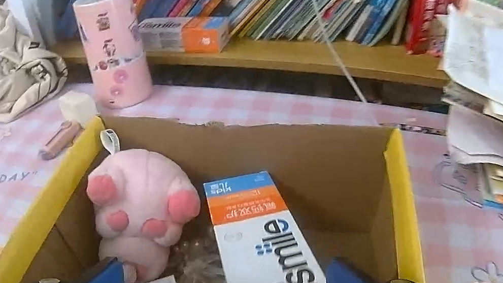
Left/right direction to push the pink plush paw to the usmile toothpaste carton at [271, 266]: right.
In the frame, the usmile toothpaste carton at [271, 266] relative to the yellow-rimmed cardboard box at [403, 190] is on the left.
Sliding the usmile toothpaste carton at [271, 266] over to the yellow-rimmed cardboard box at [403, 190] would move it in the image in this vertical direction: up.
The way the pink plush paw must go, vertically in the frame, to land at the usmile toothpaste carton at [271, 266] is down.
